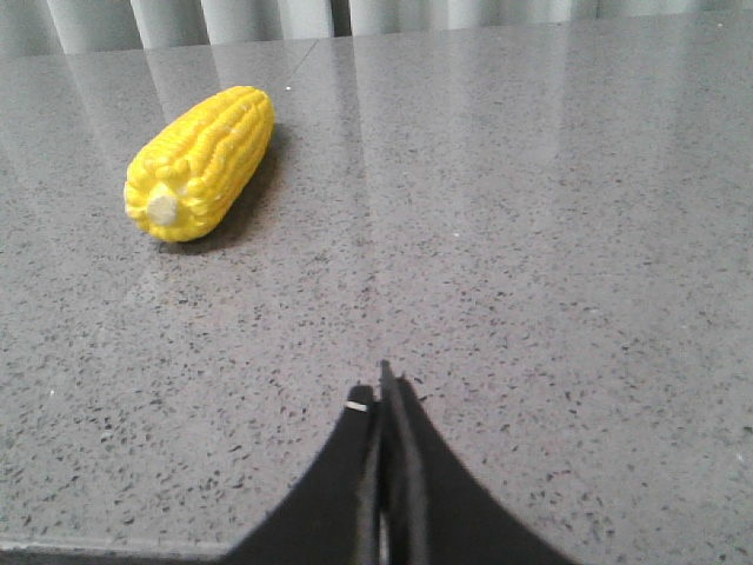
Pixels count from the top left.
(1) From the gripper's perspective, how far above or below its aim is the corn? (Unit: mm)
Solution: up 17 millimeters
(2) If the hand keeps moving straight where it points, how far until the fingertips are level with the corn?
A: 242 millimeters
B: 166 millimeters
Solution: B
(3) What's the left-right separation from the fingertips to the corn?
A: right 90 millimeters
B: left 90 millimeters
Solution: B
